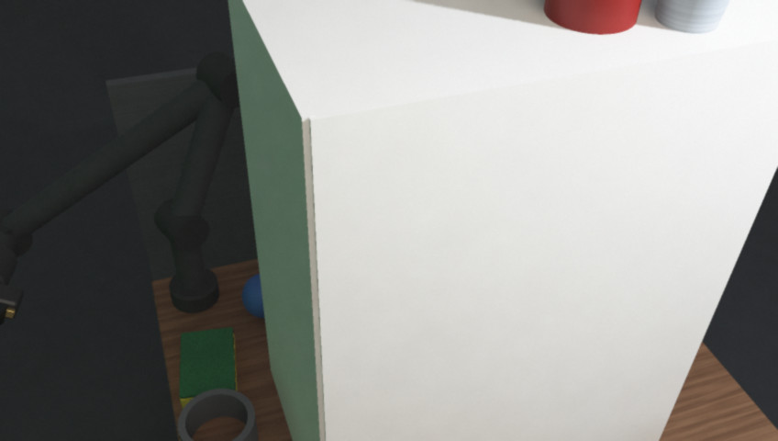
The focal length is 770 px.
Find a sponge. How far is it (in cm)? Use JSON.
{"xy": [206, 362], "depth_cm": 104.1}
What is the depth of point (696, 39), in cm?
60.7
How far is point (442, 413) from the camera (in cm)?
78.1
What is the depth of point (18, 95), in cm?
277.6
